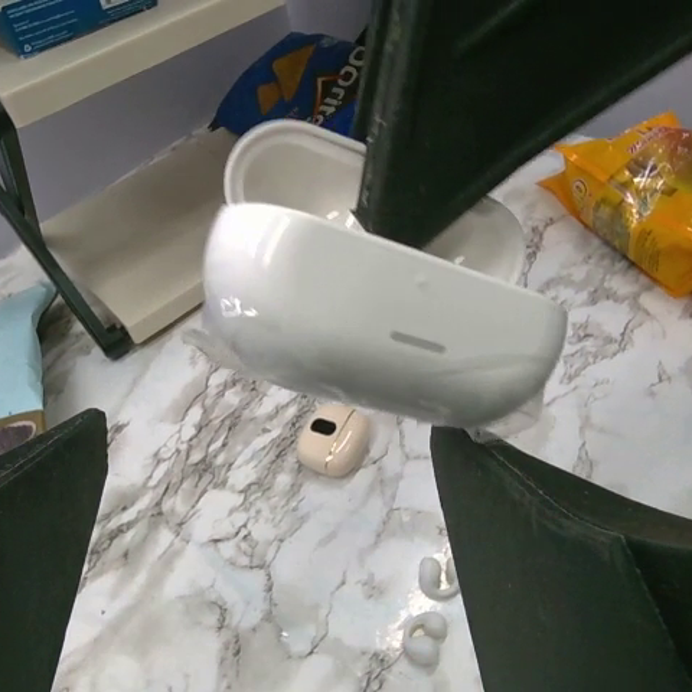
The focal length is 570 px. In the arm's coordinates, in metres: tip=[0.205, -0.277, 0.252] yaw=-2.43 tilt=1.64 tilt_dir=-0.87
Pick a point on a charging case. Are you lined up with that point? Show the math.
Charging case: pixel (329, 310)
Where the gripper would land if lowered straight down: (351, 671)
Gap right in the picture ≈ 0.022 m (measured in the arm's xy plane; from this camera angle, the point appears left of the landing spot)
Gap up in the picture ≈ -0.027 m (measured in the arm's xy plane; from this camera angle, the point appears above the landing spot)
Picture right, in the arm's axes = (cos(yaw), sin(yaw)) = (cos(-2.43), sin(-2.43)) = (-0.757, -0.653)
Picture up, in the arm's axes = (-sin(yaw), cos(yaw)) = (0.653, -0.757)
Move = gap right × picture right + gap up × picture up = 0.022 × (-0.757, -0.653) + (-0.027) × (0.653, -0.757) = (-0.034, 0.006) m
Goal = tip + move = (0.205, -0.277) + (-0.034, 0.006) = (0.171, -0.271) m
Distance to move = √((-0.034)² + 0.006²) = 0.035 m
Lined up (within 0.02 m)? 0.035 ≥ 0.02, so no
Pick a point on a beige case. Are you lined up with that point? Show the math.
Beige case: pixel (333, 446)
Where the gripper would land if lowered straight down: (351, 671)
Gap right in the picture ≈ -0.001 m
Gap up in the picture ≈ 0.134 m
Picture right, in the arm's axes = (cos(yaw), sin(yaw)) = (cos(-2.43), sin(-2.43)) = (-0.757, -0.653)
Picture up, in the arm's axes = (-sin(yaw), cos(yaw)) = (0.653, -0.757)
Move = gap right × picture right + gap up × picture up = -0.001 × (-0.757, -0.653) + 0.134 × (0.653, -0.757) = (0.088, -0.101) m
Goal = tip + move = (0.205, -0.277) + (0.088, -0.101) = (0.293, -0.378) m
Distance to move = √(0.088² + (-0.101)²) = 0.134 m
Lined up (within 0.02 m)? 0.134 ≥ 0.02, so no
